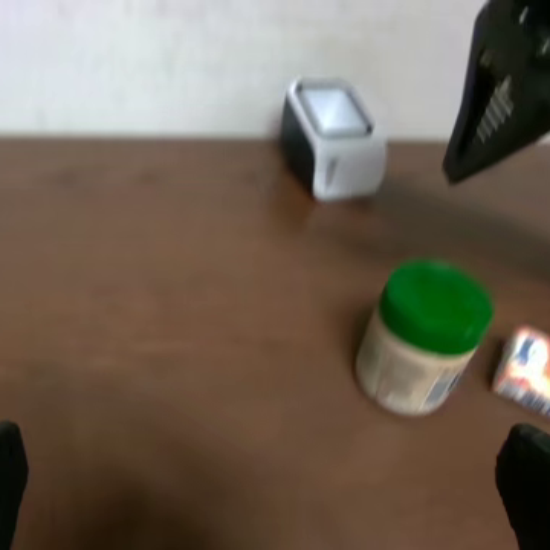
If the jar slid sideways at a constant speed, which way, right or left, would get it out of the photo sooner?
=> right
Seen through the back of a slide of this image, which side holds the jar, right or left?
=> left
